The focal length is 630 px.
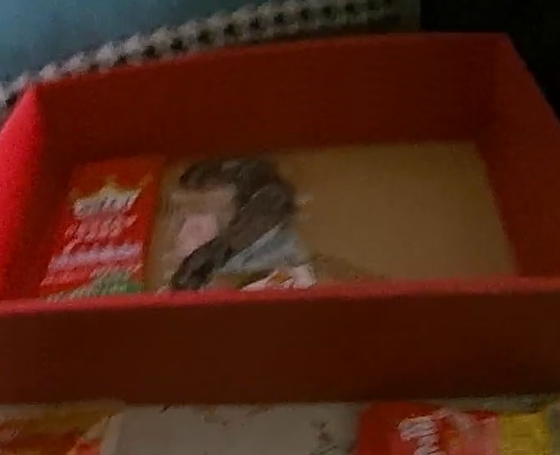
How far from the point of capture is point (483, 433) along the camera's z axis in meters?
0.214

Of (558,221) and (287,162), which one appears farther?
(287,162)

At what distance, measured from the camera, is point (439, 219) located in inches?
12.60

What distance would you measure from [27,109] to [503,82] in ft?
0.877

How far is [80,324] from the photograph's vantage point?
0.218 metres

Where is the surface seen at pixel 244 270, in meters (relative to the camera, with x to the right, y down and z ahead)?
(-0.017, 0.020, 0.296)

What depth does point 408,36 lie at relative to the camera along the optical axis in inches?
13.05

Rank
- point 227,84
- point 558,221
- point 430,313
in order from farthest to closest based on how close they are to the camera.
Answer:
point 227,84 > point 558,221 > point 430,313

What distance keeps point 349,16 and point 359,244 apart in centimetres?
18.2

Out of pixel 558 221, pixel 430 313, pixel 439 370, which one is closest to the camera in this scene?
pixel 430 313

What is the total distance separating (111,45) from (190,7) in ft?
0.174

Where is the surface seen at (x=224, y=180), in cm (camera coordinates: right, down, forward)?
(-3.0, -2.6, 34.6)

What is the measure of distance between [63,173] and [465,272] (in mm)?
245

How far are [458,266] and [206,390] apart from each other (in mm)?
135

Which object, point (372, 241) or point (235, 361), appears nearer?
point (235, 361)

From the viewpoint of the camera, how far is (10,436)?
0.242 meters

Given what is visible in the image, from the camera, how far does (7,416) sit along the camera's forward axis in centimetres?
25.9

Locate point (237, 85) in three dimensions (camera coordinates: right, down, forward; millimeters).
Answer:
(-22, -81, 352)

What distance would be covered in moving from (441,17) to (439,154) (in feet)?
0.383

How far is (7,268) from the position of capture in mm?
301

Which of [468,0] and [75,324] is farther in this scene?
[468,0]

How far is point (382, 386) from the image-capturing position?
24.0 cm

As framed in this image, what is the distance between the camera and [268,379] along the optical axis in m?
0.240
